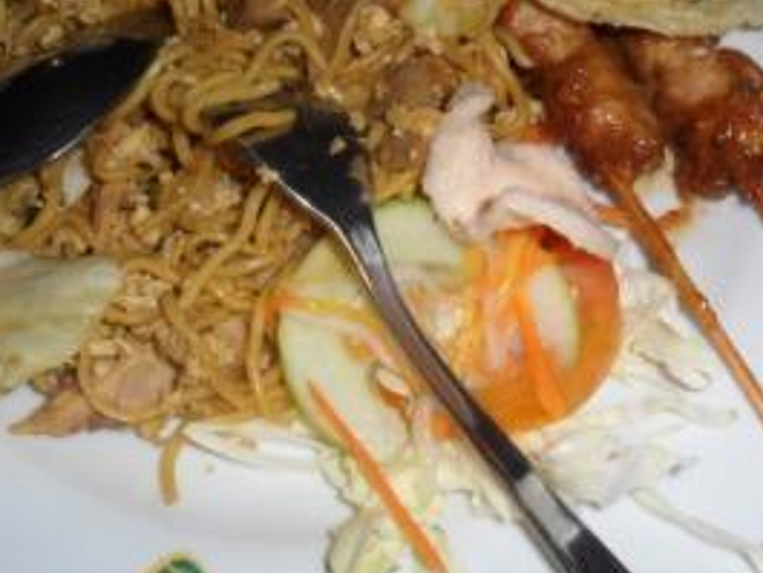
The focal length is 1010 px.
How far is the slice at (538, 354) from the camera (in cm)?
19.1
